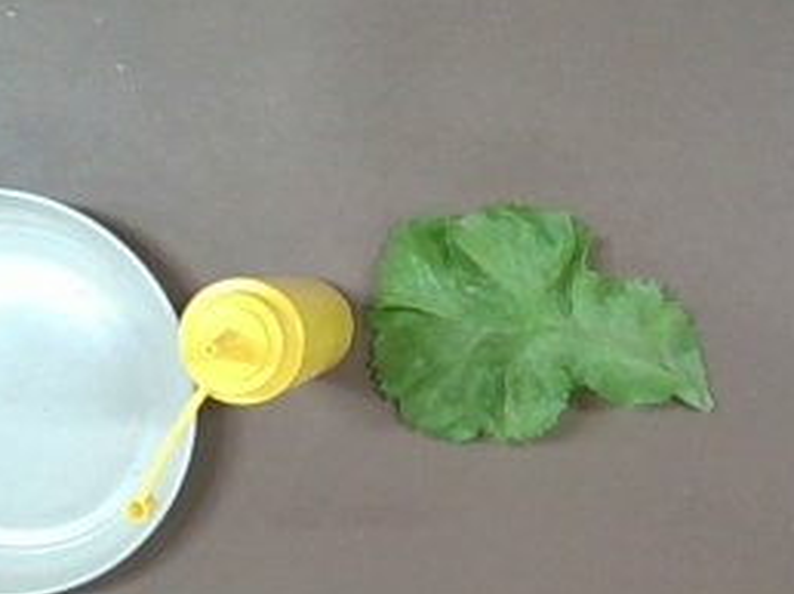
Would it be false to say the yellow squeeze bottle at pixel (269, 337) is to the right of the green lettuce leaf from the camera's view?
=> yes
Imagine showing someone this image flipped left-to-right; which object would they see farther left, the yellow squeeze bottle at pixel (269, 337) or the green lettuce leaf?
=> the green lettuce leaf
